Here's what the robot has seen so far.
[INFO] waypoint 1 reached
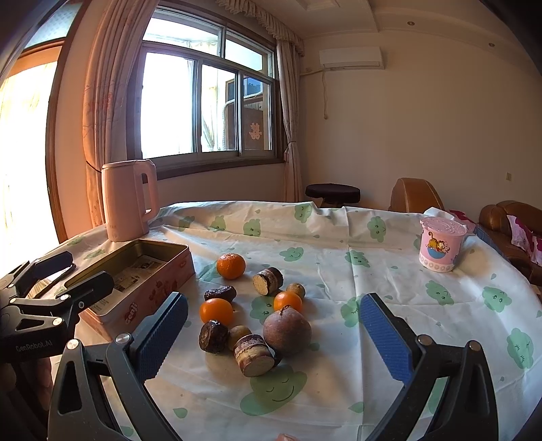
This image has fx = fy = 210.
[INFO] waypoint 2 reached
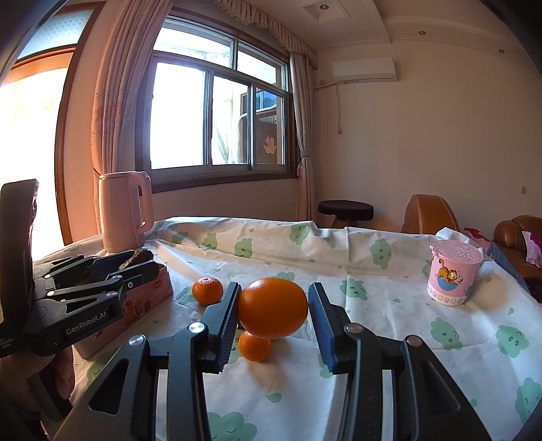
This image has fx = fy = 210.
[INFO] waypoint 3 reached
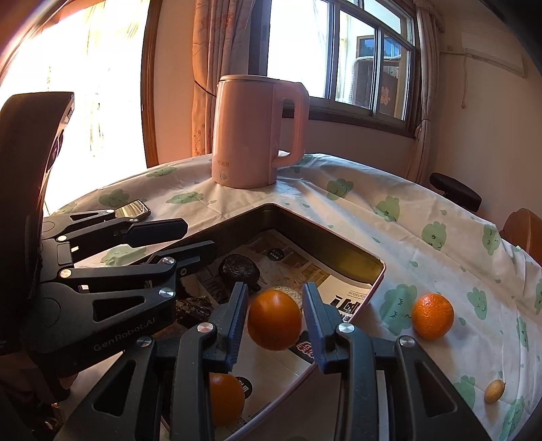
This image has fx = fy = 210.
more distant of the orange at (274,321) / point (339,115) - Point (339,115).
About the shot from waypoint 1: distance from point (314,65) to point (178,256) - 114 inches.
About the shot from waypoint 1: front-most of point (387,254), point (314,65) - Point (387,254).
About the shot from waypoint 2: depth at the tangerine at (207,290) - 11 inches.
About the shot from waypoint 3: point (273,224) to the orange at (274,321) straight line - 6 inches.
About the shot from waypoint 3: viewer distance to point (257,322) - 4 inches.
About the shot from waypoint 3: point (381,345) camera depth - 3 inches.
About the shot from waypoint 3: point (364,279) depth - 7 inches.
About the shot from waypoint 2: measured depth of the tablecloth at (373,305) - 10 inches.
